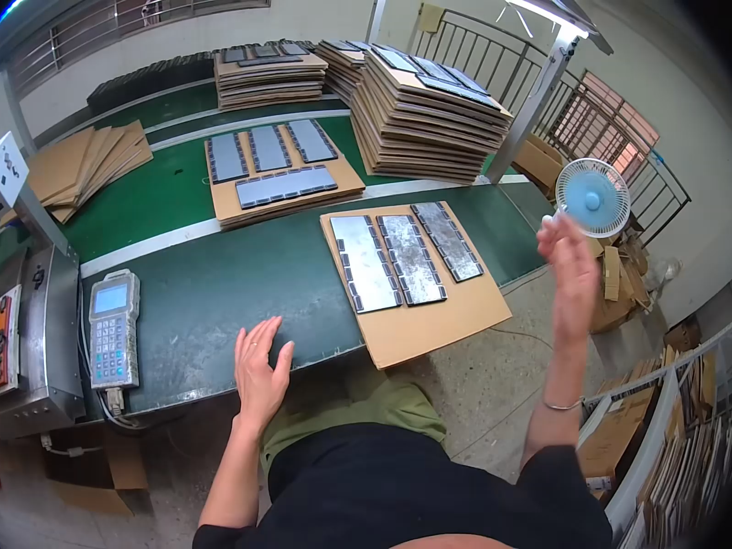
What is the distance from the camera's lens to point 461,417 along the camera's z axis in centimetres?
110.4

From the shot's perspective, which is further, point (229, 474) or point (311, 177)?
point (311, 177)

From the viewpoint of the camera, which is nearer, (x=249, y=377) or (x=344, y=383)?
(x=249, y=377)

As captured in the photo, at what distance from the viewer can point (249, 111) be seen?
0.735 metres

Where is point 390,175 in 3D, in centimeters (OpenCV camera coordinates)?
(6.4, -24.9, 68.4)

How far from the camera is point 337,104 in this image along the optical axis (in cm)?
83.2

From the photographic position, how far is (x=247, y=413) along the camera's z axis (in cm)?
31.3

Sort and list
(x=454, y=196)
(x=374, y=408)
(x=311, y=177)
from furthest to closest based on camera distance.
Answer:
(x=454, y=196)
(x=311, y=177)
(x=374, y=408)

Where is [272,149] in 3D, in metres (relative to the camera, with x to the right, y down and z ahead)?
(-0.210, -0.293, 0.584)

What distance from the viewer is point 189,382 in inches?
13.30

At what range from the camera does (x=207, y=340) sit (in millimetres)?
380

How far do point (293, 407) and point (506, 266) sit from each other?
22.19 inches

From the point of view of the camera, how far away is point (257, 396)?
0.322m

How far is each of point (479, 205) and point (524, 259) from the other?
0.186m

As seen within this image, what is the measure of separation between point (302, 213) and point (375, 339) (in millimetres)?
280

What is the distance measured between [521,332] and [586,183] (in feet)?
3.617

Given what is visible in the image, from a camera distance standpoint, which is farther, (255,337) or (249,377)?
(255,337)

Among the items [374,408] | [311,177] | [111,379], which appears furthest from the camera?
[311,177]

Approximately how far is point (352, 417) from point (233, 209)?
17.82 inches

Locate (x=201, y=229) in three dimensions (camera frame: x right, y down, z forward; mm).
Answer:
(-310, -88, 468)

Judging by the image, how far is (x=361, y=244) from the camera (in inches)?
20.50

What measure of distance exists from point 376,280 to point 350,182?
0.230m

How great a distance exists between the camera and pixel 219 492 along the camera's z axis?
265 mm
